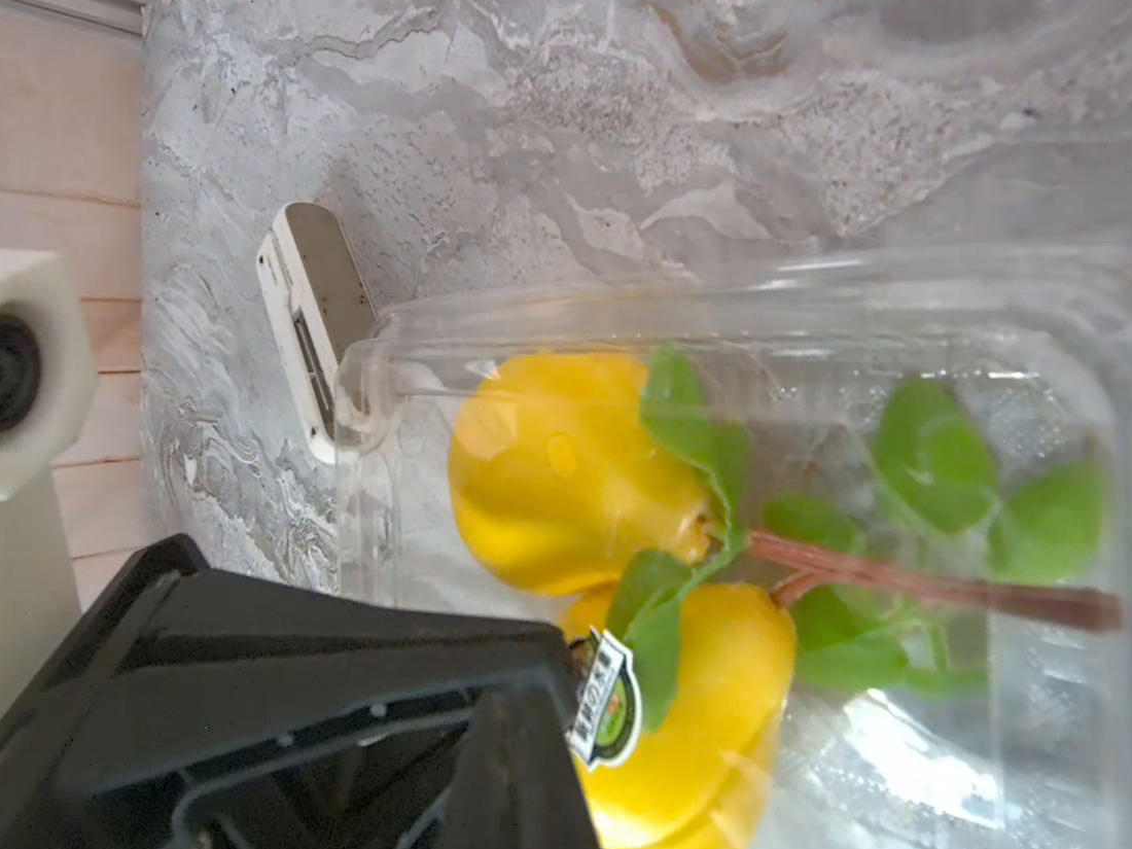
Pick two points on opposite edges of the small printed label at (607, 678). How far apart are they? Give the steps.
Real size ≈ 2.3 cm
Edges: (603, 766), (610, 631)
Size in pixels = √((610 − 603)² + (766 − 631)²) = 135 px
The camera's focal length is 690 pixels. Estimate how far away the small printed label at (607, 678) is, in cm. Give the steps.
Depth = focal length × real size ÷ size in pixels = 690 × 2.3 ÷ 135 = 11.8 cm
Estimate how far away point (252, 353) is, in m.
0.39
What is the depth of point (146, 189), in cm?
51.6
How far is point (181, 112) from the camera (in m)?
0.46
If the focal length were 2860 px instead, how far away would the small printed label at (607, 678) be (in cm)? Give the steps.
Depth = focal length × real size ÷ size in pixels = 2860 × 2.3 ÷ 135 = 48.7 cm
